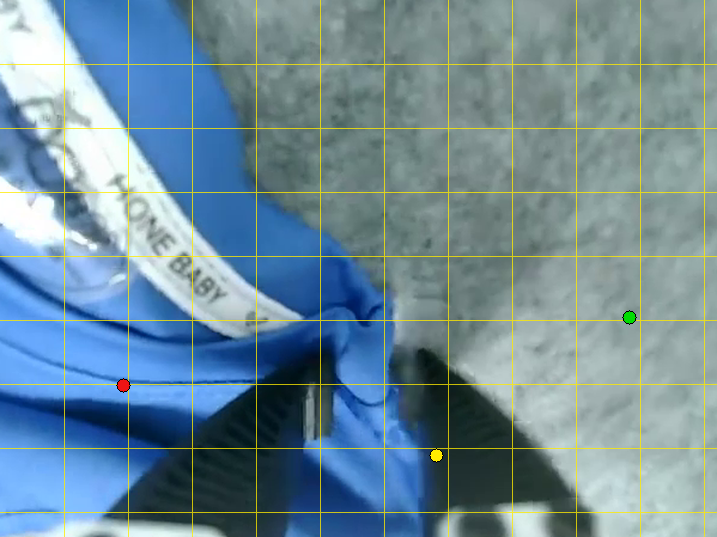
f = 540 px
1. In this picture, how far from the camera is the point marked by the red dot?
4.4 in, roughly.
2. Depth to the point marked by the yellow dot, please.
3.6 in, roughly.
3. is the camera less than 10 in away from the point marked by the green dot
Yes.
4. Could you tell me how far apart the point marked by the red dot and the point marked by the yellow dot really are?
It comes to 2.6 in.
